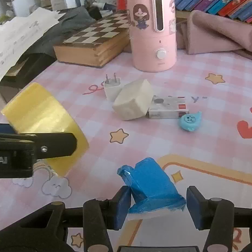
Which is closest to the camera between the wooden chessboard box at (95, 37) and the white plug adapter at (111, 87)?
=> the white plug adapter
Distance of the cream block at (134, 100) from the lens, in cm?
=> 26 cm
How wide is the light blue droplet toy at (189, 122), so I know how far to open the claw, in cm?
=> 3 cm
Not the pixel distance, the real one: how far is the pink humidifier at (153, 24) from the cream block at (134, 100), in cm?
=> 14 cm
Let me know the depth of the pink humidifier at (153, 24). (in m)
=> 0.29 m
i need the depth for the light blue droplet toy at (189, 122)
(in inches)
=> 10 in
